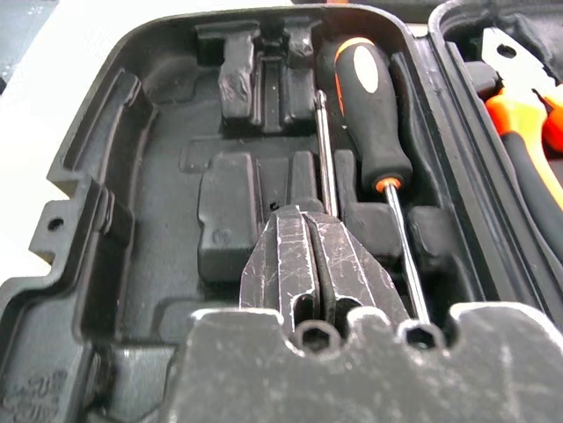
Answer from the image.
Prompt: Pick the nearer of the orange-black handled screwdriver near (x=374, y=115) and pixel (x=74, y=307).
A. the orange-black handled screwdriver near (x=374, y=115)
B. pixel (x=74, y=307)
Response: B. pixel (x=74, y=307)

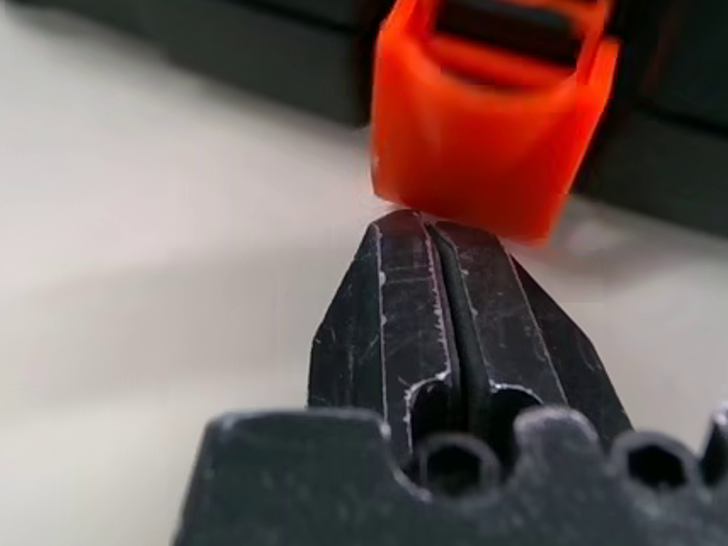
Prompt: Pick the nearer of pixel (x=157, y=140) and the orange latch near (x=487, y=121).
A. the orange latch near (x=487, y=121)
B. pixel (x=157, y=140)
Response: A. the orange latch near (x=487, y=121)

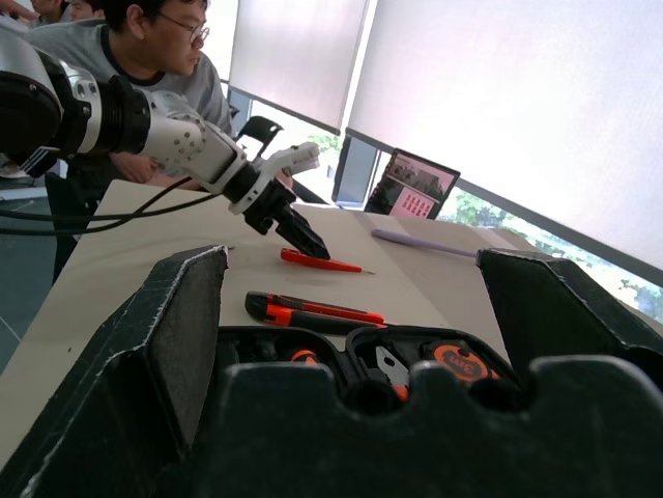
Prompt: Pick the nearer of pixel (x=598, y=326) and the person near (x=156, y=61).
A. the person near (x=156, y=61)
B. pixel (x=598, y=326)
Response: B. pixel (x=598, y=326)

